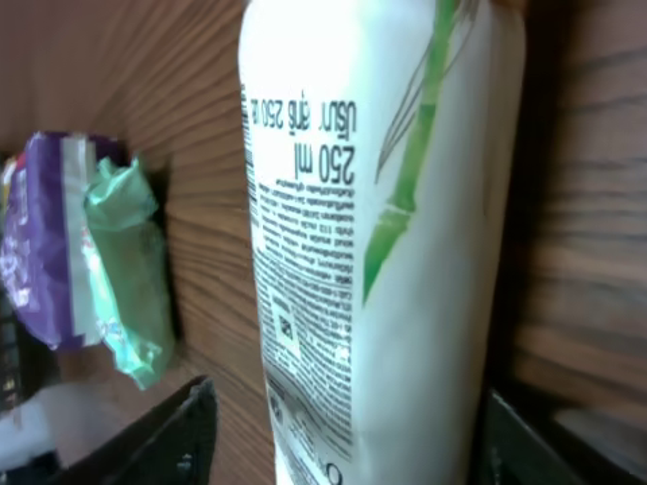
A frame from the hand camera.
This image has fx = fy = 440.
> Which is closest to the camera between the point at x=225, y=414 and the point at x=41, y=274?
point at x=225, y=414
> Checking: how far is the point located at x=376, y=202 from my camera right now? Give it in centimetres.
6.9
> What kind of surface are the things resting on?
They are on a brown surface with a wood grain pattern.
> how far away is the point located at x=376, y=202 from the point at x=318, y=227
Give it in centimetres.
1.2
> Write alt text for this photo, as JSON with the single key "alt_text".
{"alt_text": "A white 250 ml container with a green bamboo design, seen close up between gripper fingers, with purple and green packages to the left"}
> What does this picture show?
It shows a close-up of a white container with printed text and a green plant stem design, with a purple package and a light green one beside it and dark gripper fingers at the bottom edge.
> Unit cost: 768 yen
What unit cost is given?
The unit cost given is 768 yen.
